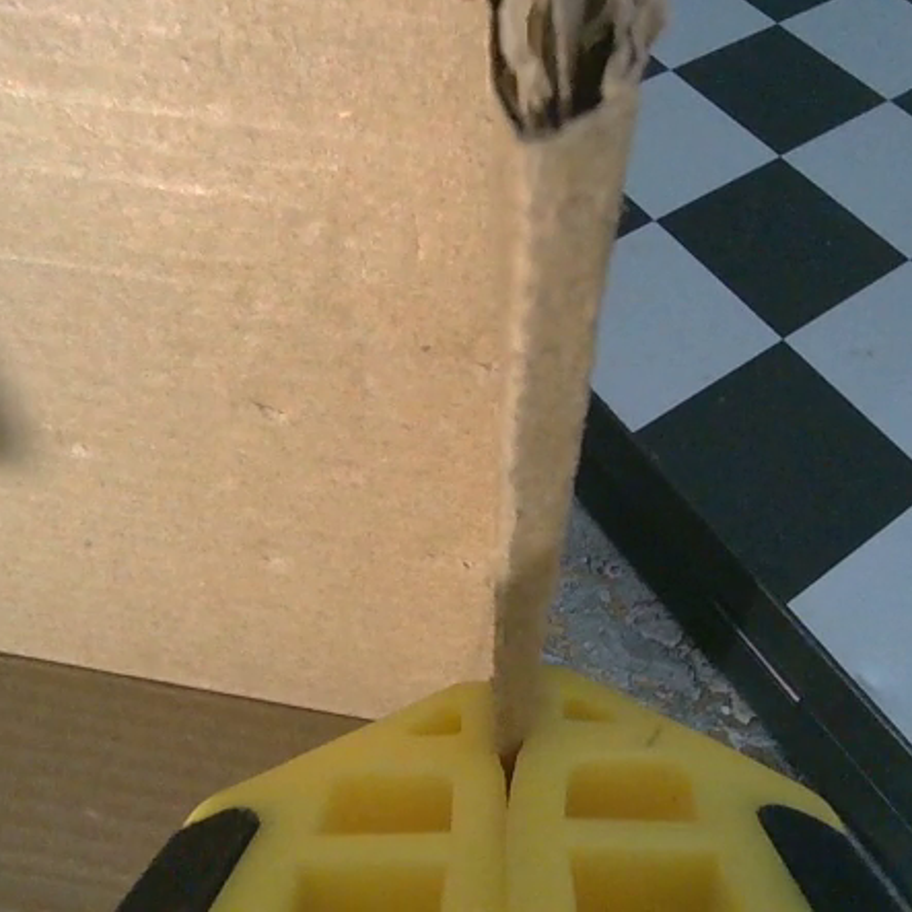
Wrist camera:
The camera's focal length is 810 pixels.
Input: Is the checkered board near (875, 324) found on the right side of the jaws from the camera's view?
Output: yes
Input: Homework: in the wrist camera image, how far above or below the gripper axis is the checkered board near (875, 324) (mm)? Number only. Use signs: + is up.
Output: 20
